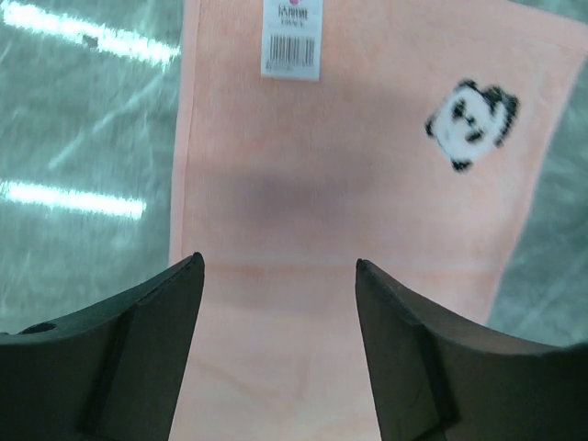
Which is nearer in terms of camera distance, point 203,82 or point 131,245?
point 203,82

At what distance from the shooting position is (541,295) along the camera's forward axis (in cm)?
30.6

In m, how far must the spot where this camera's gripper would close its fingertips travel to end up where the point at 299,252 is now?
0.087

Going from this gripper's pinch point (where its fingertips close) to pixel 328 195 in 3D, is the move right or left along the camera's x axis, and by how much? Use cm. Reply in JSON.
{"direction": "right", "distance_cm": 2.8}

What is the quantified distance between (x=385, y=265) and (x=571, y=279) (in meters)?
0.184

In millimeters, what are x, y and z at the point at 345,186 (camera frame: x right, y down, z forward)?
(33, -23, 226)

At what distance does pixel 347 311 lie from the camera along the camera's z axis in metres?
0.263

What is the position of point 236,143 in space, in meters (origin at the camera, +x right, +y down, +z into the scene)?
(-0.031, -0.044, 0.201)

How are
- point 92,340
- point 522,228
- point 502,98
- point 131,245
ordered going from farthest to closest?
point 522,228 → point 502,98 → point 131,245 → point 92,340

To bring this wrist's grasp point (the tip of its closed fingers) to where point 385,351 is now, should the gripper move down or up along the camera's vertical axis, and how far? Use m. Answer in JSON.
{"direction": "down", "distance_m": 0.019}

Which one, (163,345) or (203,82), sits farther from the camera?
(203,82)

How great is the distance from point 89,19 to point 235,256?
14.3 centimetres

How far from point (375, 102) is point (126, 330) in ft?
0.596

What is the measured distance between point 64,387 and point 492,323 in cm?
32.7

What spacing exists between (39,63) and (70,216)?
0.076 m

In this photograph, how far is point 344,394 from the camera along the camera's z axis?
295mm

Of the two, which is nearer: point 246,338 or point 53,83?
point 53,83

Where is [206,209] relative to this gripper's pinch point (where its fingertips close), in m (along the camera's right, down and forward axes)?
(-0.045, -0.026, 0.061)

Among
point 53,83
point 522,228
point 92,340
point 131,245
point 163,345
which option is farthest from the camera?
point 522,228

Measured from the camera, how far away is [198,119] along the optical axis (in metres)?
0.192

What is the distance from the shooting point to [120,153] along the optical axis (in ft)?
0.620

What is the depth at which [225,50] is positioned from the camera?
0.183 meters

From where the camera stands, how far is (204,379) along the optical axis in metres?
0.256

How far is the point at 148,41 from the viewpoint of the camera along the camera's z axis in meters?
0.173

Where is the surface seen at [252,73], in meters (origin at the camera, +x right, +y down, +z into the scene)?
(-0.021, -0.079, 0.189)

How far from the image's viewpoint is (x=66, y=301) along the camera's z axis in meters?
0.212

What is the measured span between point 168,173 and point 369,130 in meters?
0.120
